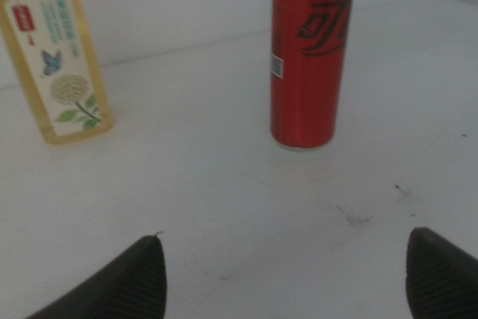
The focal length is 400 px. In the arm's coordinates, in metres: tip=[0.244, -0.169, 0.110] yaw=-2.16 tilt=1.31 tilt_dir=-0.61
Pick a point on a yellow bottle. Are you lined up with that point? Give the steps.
Yellow bottle: at (42, 25)
Where the gripper would land if it went straight down: below the image
Gap right in the image ≈ -0.166 m
Gap up in the image ≈ 0.218 m
Image right, in the arm's axes = (cos(yaw), sin(yaw)) = (cos(-2.16), sin(-2.16)) = (-0.556, -0.831)
Image up, in the arm's axes = (-sin(yaw), cos(yaw)) = (0.831, -0.556)
Move = gap right × image right + gap up × image up = -0.166 × (-0.556, -0.831) + 0.218 × (0.831, -0.556) = (0.273, 0.017) m
Target = tip + move = (0.244, -0.169) + (0.273, 0.017) = (0.517, -0.152) m
Length of the move = √(0.273² + 0.017²) = 0.274 m
Lined up (within 0.02 m)? 0.274 ≥ 0.02, so no
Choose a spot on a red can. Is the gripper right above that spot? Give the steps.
Red can: at (310, 21)
Where the gripper would land if it went straight down: below the image
Gap right in the image ≈ 0.024 m
Gap up in the image ≈ 0.187 m
Image right, in the arm's axes = (cos(yaw), sin(yaw)) = (cos(-2.16), sin(-2.16)) = (-0.556, -0.831)
Image up, in the arm's axes = (-sin(yaw), cos(yaw)) = (0.831, -0.556)
Move = gap right × image right + gap up × image up = 0.024 × (-0.556, -0.831) + 0.187 × (0.831, -0.556) = (0.142, -0.124) m
Target = tip + move = (0.244, -0.169) + (0.142, -0.124) = (0.386, -0.293) m
Length of the move = √(0.142² + (-0.124)²) = 0.189 m
Lined up (within 0.02 m)? 0.189 ≥ 0.02, so no
